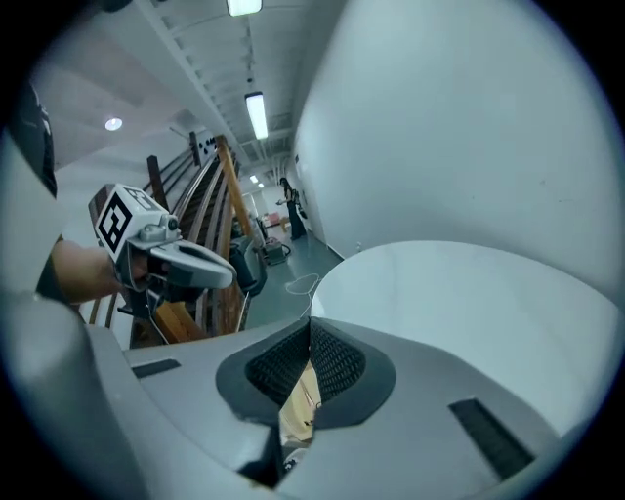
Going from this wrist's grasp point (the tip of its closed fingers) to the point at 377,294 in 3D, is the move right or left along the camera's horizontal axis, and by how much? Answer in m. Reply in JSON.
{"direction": "right", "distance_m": 0.166}

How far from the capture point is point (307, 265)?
7.681ft

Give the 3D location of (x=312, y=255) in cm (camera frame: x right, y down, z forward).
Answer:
(1.2, 15.5, 264.1)

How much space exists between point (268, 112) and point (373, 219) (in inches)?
100.88

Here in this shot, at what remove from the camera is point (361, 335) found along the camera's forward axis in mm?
79

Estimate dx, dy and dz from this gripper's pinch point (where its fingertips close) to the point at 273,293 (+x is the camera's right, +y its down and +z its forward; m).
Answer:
(-0.488, 0.550, 1.709)

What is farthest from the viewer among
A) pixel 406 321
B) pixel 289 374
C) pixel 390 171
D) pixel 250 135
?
pixel 250 135

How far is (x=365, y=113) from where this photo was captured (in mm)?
702

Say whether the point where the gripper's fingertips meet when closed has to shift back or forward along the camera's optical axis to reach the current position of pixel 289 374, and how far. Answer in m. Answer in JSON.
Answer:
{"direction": "back", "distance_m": 0.027}

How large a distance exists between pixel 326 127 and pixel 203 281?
1.689m

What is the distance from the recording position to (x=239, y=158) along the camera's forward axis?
3090 mm

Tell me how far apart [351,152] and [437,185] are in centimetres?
78.3

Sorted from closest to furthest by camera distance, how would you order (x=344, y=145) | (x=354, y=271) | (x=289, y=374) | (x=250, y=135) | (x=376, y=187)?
(x=289, y=374), (x=354, y=271), (x=376, y=187), (x=344, y=145), (x=250, y=135)

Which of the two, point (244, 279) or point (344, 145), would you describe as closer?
point (344, 145)

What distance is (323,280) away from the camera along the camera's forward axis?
1.472 ft

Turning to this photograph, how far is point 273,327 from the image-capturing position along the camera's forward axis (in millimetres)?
90

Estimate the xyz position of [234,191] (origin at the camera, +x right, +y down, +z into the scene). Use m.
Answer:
(-1.262, -0.896, 2.158)

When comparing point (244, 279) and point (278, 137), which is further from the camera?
point (278, 137)

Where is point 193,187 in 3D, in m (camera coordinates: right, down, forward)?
(-0.925, -0.460, 0.922)

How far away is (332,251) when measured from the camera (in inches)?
98.64

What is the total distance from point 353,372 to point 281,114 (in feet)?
10.693

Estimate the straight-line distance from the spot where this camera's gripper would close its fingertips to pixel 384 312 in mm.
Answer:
252

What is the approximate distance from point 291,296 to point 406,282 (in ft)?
4.956

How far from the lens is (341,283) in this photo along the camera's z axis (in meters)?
0.414

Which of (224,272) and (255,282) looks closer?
(224,272)

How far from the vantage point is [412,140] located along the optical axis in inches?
20.06

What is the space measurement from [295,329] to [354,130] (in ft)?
4.089
